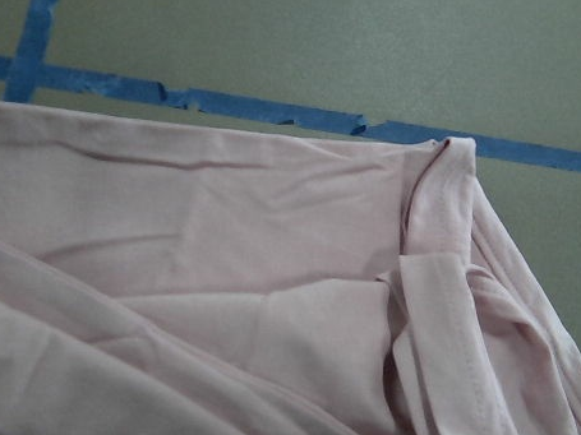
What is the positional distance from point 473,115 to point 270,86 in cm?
8.6

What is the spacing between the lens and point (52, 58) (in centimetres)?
22.7

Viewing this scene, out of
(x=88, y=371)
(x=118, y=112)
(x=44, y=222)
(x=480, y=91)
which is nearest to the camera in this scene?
(x=88, y=371)

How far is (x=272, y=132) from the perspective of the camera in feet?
0.75

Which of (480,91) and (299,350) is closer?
(299,350)

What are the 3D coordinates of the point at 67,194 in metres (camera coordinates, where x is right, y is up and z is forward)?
(-0.076, 0.008, 0.207)

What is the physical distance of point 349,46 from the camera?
249mm

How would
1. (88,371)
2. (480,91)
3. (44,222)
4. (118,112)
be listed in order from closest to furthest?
(88,371) < (44,222) < (118,112) < (480,91)

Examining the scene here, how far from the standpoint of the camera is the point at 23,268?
0.20 m

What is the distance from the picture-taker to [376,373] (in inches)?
7.31

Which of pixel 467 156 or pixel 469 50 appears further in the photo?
pixel 469 50

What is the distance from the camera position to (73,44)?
23.1cm

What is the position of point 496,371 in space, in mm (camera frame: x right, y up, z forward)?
(72, -54, 202)

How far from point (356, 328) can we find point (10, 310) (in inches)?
4.23

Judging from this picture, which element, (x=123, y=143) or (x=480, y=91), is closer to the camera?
(x=123, y=143)

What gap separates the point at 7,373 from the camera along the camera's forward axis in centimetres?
17.4

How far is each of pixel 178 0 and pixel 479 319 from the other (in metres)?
0.17

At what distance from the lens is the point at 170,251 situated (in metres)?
0.20

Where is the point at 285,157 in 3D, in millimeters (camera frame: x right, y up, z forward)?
(-2, 22, 220)

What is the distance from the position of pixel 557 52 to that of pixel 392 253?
0.445 ft

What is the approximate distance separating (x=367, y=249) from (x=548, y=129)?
0.347 feet

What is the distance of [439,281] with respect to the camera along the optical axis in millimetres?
193

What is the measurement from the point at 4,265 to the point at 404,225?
13.6 cm
